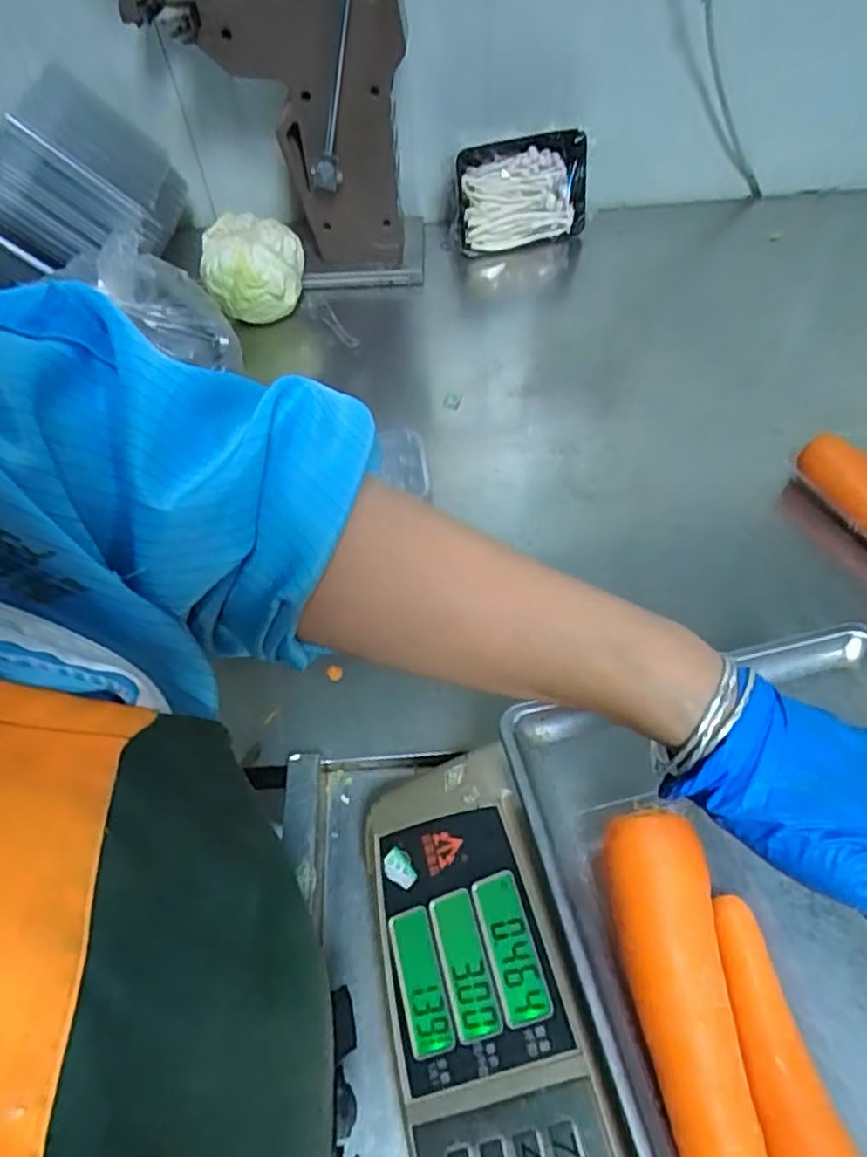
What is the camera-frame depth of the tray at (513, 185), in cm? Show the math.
Opposite edges: (456, 193), (585, 193)
Actual span across the view ≈ 16.8 cm
Apparent span = 585 − 456 = 129 px
Focal length ≈ 680 px
Depth = focal length × actual span / apparent span = 680 × 16.8 / 129 = 88.6 cm
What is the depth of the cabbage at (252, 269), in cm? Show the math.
Opposite edges: (252, 213), (252, 325)
Actual span across the view ≈ 13.2 cm
Apparent span = 325 − 213 = 112 px
Depth = focal length × actual span / apparent span = 680 × 13.2 / 112 = 80.1 cm
